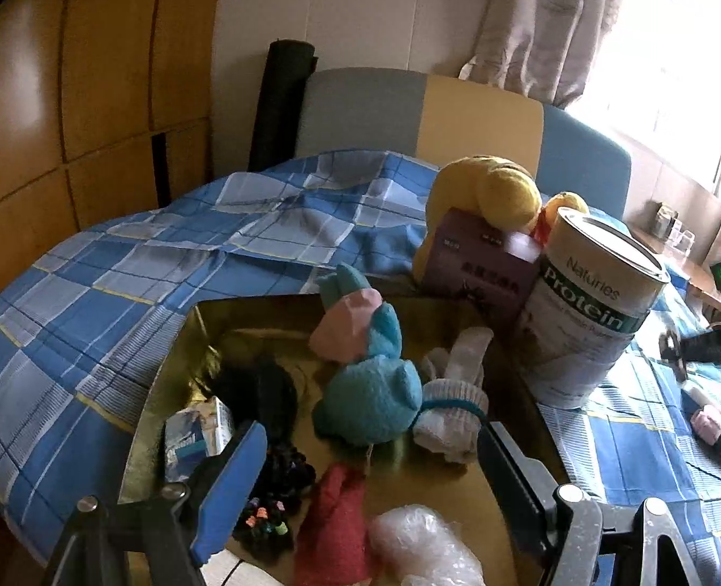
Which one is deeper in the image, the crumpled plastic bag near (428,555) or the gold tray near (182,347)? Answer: the gold tray
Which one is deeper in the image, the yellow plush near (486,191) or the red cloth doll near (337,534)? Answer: the yellow plush
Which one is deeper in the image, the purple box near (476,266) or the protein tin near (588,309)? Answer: the purple box
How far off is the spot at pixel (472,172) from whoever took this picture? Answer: 0.322 m
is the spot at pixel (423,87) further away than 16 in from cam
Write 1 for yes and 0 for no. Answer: 1
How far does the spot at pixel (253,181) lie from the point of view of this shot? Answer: 0.702 m
